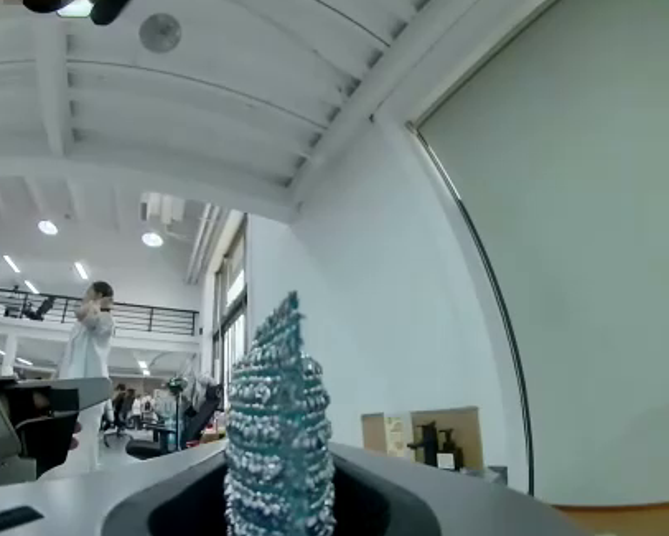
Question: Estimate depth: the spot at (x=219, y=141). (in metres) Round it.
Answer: The depth is 1.73 m.

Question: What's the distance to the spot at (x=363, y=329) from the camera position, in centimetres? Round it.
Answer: That's 134 cm.

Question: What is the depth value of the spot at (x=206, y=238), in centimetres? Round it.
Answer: About 534 cm from the camera.

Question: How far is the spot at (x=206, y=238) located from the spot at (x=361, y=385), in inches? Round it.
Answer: 209 in

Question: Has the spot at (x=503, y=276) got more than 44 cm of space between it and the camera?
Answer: yes

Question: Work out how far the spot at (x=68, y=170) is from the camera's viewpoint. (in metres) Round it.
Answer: It's roughly 1.17 m from the lens.

